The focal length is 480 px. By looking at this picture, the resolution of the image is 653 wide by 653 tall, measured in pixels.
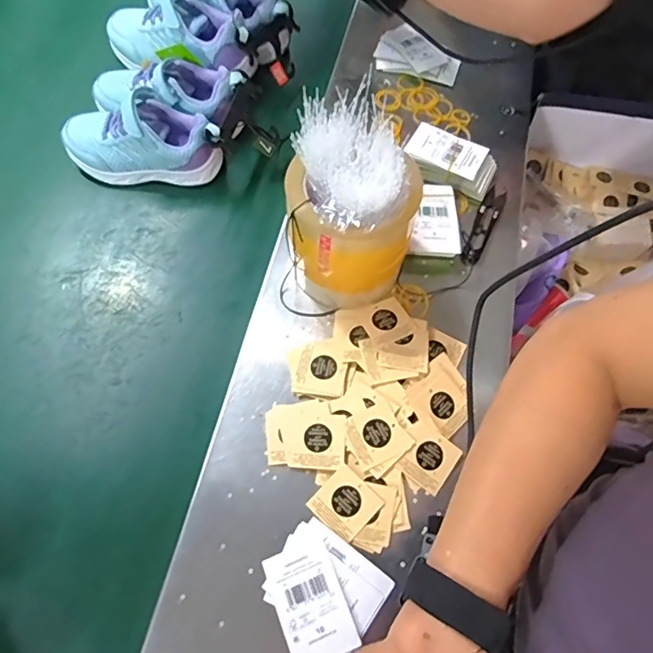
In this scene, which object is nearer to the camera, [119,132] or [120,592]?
[120,592]

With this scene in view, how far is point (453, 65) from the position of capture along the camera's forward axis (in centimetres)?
57.7

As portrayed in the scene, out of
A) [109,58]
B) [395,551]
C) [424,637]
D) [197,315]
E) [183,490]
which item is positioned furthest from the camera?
[109,58]

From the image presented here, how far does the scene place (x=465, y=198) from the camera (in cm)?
51.2

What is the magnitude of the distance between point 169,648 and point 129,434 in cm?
17.2

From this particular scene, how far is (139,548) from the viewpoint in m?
0.408

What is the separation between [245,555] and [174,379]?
169 mm

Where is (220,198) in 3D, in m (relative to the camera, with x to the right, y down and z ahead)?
(-0.116, -0.141, 0.533)

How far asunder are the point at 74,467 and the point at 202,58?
17.79 inches

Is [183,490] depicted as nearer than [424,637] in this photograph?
No

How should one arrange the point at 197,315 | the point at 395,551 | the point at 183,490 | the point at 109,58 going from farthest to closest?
the point at 109,58 > the point at 197,315 > the point at 183,490 > the point at 395,551

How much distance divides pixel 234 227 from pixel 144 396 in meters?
0.196

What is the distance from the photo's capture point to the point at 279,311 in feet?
1.485

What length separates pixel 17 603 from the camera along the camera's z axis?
1.209 ft

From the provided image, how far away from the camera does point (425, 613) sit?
0.267m

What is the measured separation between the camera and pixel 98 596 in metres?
0.388

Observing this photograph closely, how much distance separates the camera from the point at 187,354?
0.457 metres

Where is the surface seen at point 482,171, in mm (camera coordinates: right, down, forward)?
(162, -161, 504)

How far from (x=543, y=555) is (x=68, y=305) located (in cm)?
45.5

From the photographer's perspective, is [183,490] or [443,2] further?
[443,2]

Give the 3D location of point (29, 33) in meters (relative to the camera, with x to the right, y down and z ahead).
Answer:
(-0.372, -0.368, 0.607)

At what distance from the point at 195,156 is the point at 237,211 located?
0.069 m

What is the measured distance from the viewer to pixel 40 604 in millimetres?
372
